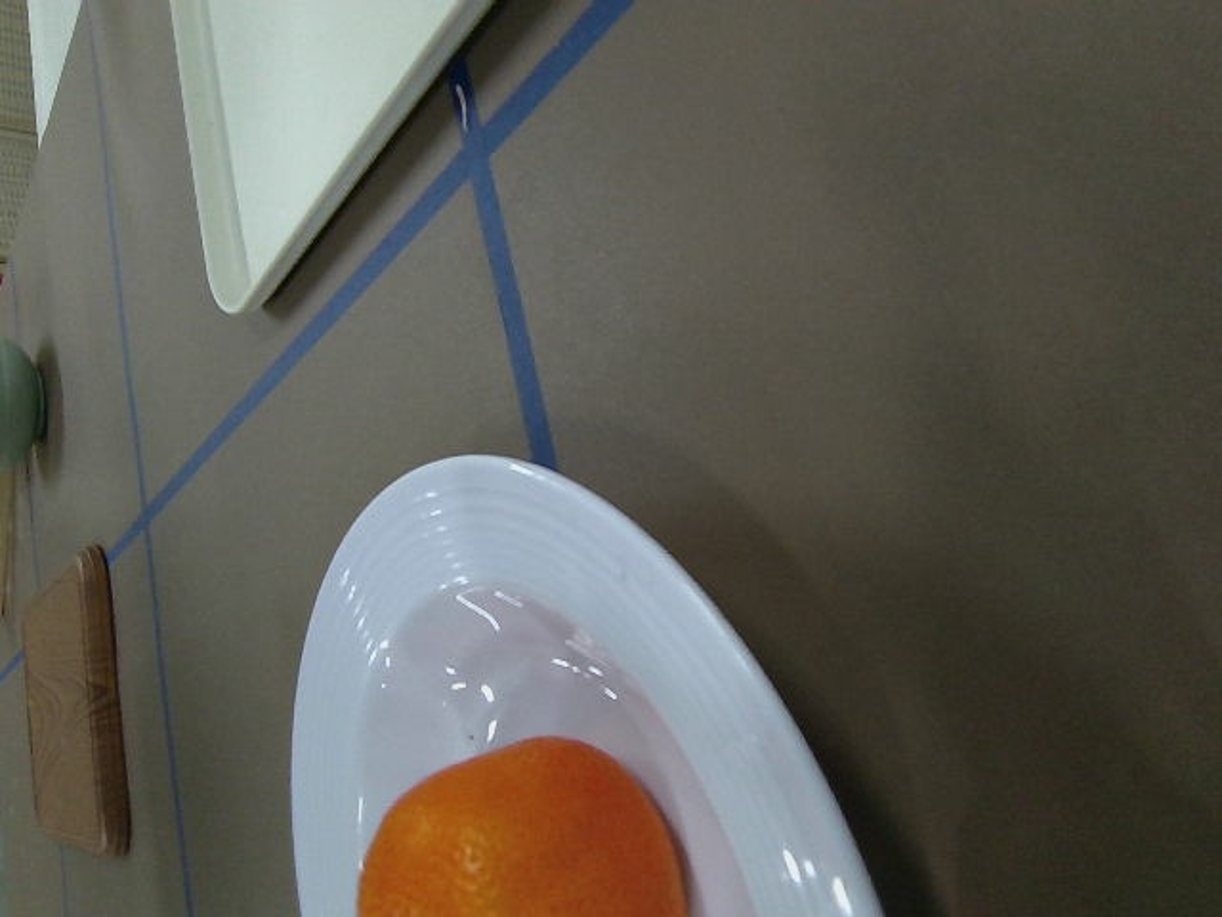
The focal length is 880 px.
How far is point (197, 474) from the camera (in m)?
0.470
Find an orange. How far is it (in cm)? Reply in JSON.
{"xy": [537, 826], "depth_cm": 17.6}
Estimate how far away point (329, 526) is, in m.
0.348
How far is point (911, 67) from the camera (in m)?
0.158
